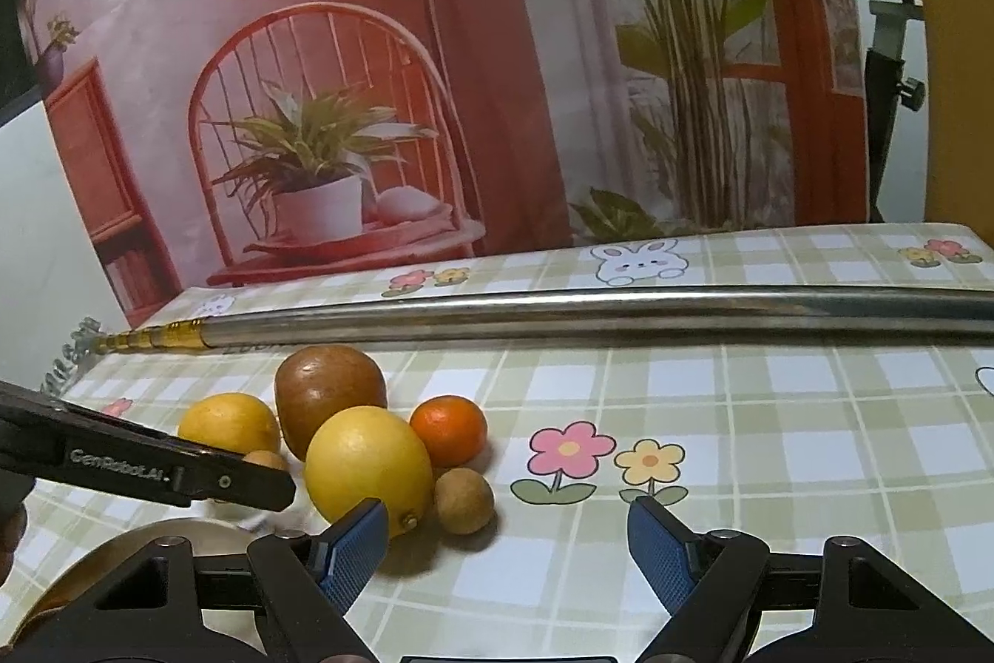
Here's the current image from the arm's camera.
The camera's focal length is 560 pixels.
(1) Would the metal rod at [950, 316] have a smaller row number than the small brown fruit at [461, 493] in an image array where row 0 is the top? Answer in JSON.
Solution: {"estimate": "yes"}
(2) Would pushing the metal rod at [950, 316] to the right, as seen from the camera, move it toward the lemon at [363, 453]? Answer in JSON.
Solution: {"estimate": "no"}
(3) On the horizontal interval spanning the centers of the metal rod at [950, 316] and the lemon at [363, 453], which end, right or left, is the lemon at [363, 453] at? Answer in JSON.
Solution: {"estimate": "left"}
